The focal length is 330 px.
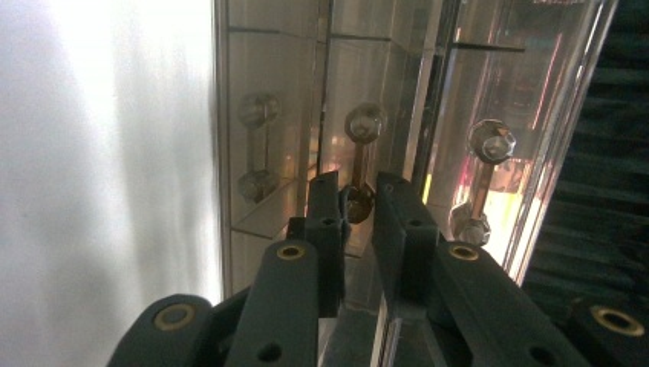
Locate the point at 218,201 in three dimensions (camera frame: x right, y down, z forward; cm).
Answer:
(-3.9, 0.6, 12.3)

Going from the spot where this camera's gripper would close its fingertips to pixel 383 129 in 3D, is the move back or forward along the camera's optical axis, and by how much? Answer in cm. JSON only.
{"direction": "back", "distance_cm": 2.7}

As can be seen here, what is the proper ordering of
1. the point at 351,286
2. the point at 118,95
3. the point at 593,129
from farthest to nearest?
the point at 593,129, the point at 351,286, the point at 118,95

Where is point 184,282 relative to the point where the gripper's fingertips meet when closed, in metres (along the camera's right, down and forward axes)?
(-0.056, 0.025, 0.000)

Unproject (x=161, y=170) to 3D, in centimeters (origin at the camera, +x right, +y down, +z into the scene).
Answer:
(-4.6, -0.4, 9.4)

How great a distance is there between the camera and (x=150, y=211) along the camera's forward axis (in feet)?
0.30

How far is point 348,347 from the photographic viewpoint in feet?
0.38

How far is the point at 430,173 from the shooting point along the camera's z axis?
0.09 meters

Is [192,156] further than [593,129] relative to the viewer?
No

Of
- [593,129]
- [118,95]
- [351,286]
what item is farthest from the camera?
[593,129]

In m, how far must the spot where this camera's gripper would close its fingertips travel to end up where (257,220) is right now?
0.03

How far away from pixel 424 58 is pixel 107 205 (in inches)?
3.27

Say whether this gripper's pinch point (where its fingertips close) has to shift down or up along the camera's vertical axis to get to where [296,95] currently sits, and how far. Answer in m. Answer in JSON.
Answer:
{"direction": "up", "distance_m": 0.032}

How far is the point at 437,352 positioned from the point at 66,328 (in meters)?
0.08

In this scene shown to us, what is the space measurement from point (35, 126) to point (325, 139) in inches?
2.40

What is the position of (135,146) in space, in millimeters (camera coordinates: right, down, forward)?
(-48, -10, 84)

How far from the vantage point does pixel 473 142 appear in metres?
0.09

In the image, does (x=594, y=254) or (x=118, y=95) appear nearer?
(x=118, y=95)

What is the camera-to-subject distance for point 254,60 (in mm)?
104

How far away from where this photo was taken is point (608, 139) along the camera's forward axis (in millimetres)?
1918

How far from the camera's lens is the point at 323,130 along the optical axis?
89mm

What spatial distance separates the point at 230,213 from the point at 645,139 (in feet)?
8.31

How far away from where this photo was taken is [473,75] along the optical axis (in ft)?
0.29

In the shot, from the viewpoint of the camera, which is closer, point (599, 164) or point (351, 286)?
point (351, 286)

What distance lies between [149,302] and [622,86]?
8.290 ft

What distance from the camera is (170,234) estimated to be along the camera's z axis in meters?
0.10

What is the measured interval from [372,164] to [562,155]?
0.166 feet
